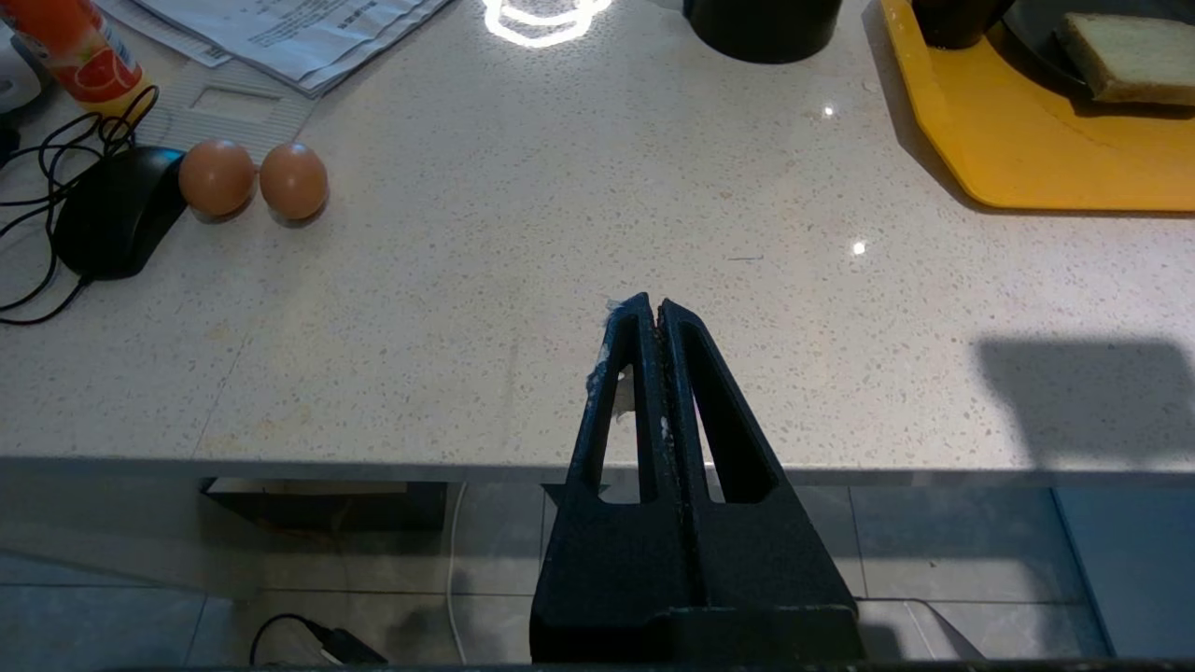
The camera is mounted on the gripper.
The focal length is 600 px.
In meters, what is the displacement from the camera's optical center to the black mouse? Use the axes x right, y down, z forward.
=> (-0.347, -0.101, 0.428)
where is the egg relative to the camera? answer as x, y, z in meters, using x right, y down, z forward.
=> (-0.220, -0.128, 0.423)
